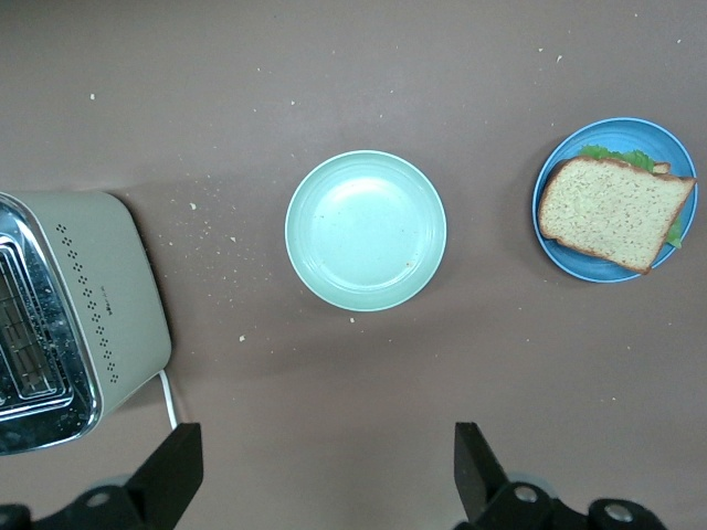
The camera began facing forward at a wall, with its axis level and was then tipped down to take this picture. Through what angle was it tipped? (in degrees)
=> 80
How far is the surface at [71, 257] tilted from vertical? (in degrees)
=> 1
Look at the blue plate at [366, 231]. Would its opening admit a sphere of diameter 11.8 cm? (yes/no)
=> yes
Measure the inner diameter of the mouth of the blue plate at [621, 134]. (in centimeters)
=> 18.9
